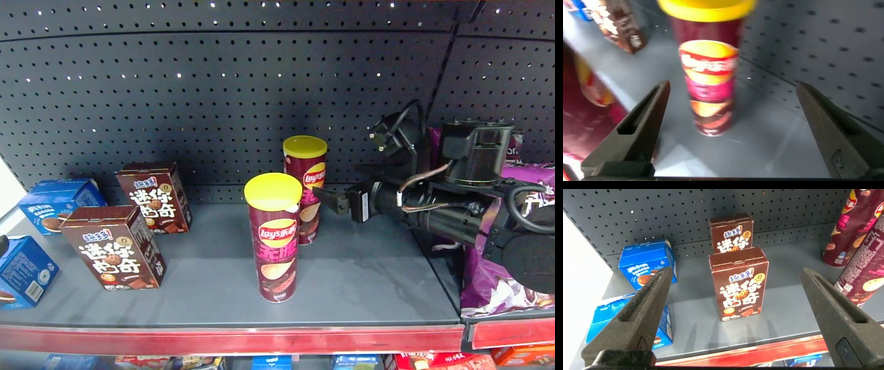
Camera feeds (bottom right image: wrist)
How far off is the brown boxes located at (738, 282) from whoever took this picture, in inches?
Around 11.6 in.
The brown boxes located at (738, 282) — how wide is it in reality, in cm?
Best guess: 9.6 cm.
